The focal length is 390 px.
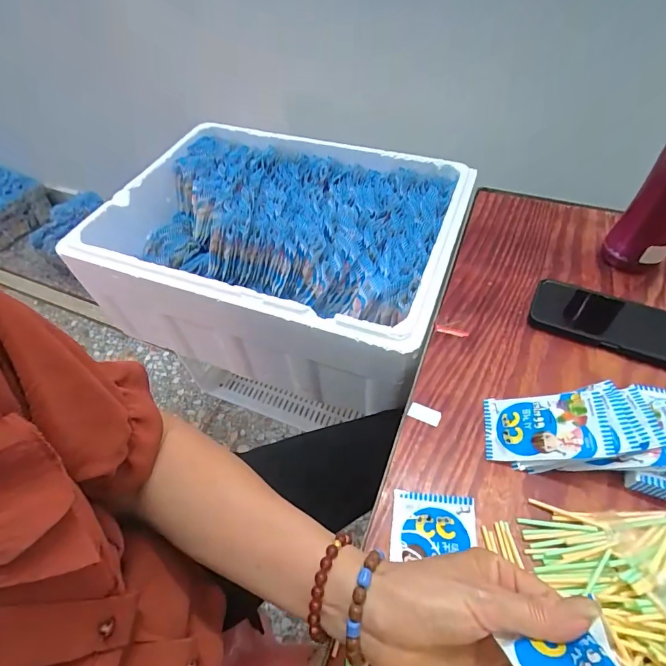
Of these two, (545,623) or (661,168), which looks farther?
(661,168)

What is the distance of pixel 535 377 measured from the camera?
429 millimetres

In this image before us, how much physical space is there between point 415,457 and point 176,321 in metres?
0.421

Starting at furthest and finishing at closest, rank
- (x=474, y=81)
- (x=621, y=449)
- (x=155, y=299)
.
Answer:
(x=155, y=299)
(x=474, y=81)
(x=621, y=449)

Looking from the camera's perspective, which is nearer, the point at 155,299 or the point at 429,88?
the point at 429,88

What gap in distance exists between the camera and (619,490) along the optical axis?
0.355 metres

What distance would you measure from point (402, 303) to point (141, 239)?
52.5cm

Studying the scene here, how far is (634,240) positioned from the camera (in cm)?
48.9

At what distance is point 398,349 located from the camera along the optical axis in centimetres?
45.8

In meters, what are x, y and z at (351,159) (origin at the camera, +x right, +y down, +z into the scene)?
(0.034, -0.323, 0.726)

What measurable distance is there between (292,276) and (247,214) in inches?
5.50

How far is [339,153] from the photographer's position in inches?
28.99

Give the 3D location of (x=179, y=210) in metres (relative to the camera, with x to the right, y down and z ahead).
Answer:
(-0.306, -0.244, 0.777)

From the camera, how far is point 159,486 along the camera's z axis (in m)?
0.306

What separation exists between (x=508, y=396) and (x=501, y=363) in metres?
0.049

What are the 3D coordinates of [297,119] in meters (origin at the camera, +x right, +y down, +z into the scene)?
(-0.057, -0.349, 0.638)

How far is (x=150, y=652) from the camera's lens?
292 millimetres

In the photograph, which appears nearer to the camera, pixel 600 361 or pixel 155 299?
pixel 600 361

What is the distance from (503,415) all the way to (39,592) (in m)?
0.384

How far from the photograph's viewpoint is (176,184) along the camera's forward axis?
753 mm

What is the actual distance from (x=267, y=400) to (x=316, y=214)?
632 mm

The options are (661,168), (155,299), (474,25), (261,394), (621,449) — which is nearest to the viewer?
(621,449)

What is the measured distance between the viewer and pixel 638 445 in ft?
1.106
